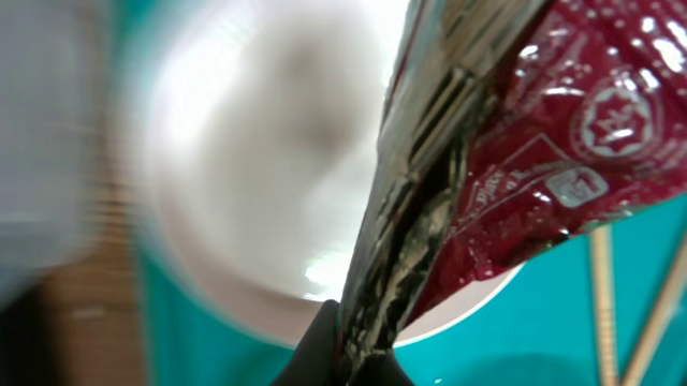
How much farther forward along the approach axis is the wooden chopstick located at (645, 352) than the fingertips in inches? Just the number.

3.2

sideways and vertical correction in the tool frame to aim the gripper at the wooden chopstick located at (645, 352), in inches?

7.4 to the right; 4.4 down

